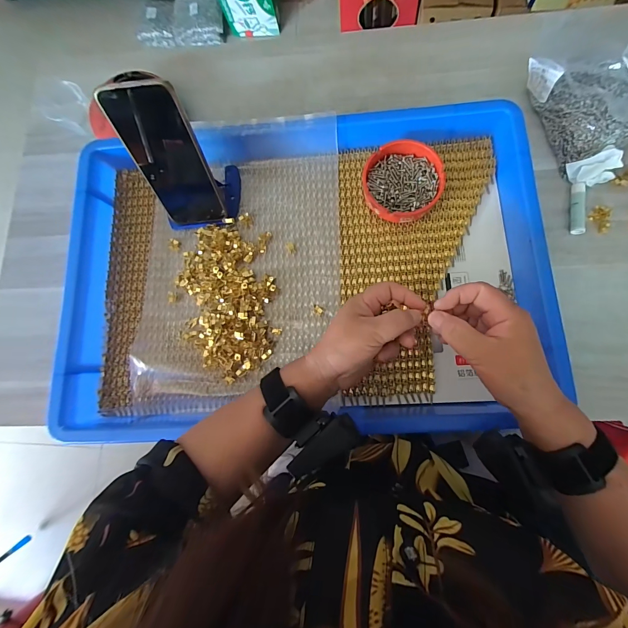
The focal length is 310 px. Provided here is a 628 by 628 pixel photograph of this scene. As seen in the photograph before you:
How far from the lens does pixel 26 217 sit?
521 millimetres

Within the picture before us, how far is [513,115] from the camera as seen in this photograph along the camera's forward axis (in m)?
0.346

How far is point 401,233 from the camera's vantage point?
0.392 m

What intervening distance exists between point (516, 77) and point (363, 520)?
0.573 meters

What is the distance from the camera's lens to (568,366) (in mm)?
303

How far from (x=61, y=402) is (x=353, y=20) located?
4.992 feet

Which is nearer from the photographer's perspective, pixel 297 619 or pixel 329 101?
pixel 297 619

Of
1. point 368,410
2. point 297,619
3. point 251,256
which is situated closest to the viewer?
point 297,619

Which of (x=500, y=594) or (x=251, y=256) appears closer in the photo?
(x=500, y=594)

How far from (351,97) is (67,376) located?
20.76 inches

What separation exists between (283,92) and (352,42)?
13.7cm

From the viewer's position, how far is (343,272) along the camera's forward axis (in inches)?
15.67

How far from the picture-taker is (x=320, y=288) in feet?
1.305

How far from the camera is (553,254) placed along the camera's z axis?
0.400 metres

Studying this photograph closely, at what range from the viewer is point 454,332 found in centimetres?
26.2

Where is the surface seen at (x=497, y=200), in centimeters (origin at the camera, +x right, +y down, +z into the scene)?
(23.8, -14.8, 38.1)

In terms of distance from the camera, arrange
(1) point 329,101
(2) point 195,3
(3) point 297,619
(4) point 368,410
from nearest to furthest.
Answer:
(3) point 297,619
(4) point 368,410
(1) point 329,101
(2) point 195,3

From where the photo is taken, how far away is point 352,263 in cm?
39.9

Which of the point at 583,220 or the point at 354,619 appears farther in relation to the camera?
the point at 583,220

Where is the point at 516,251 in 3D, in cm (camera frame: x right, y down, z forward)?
(24.5, -7.7, 35.7)

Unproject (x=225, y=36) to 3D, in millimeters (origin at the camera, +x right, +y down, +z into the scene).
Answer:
(-387, -1237, 1364)

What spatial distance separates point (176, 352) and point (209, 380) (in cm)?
5.5

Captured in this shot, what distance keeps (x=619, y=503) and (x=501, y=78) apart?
518mm
